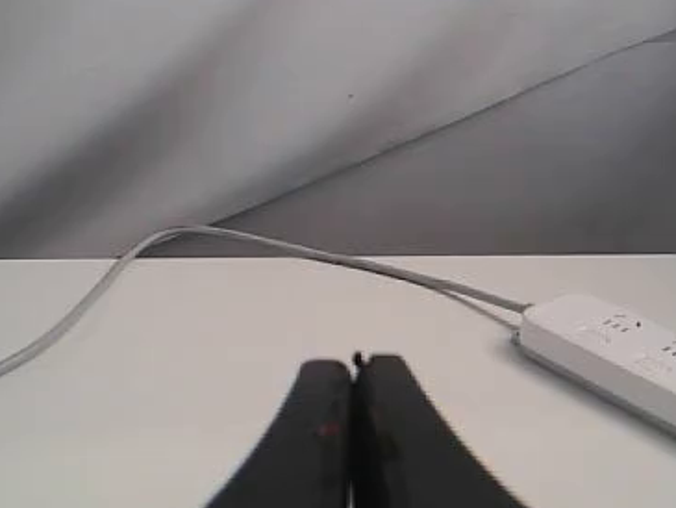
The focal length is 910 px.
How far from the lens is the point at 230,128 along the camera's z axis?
92.7cm

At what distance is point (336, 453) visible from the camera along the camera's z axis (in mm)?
90

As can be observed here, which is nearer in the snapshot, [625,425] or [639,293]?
[625,425]

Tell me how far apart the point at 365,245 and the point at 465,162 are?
0.471ft

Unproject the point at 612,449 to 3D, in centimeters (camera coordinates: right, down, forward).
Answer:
(14.9, 10.6, 50.2)

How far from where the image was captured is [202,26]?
877 millimetres

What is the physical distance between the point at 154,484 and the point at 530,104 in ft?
2.21

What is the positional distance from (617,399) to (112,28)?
57.9 centimetres

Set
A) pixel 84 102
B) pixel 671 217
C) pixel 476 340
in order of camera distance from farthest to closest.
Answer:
pixel 671 217 → pixel 84 102 → pixel 476 340

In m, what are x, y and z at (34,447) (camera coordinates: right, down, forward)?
(-0.157, 0.100, 0.481)

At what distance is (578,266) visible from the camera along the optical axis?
720mm

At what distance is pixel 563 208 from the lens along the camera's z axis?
104.3 cm

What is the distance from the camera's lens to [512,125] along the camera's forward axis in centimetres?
99.6

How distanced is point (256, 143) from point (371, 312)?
1.170 ft

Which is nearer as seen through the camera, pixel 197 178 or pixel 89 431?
pixel 89 431

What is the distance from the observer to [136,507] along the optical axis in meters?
0.44

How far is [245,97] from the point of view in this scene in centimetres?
91.6

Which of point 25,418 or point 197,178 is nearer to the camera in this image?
point 25,418

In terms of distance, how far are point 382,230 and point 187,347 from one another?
45.8 cm

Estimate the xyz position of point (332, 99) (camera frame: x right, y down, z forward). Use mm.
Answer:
(-6, -160, 937)

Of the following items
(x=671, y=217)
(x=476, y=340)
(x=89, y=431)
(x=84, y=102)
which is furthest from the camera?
(x=671, y=217)

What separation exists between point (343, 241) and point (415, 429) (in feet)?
2.98

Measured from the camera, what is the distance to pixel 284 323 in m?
0.62
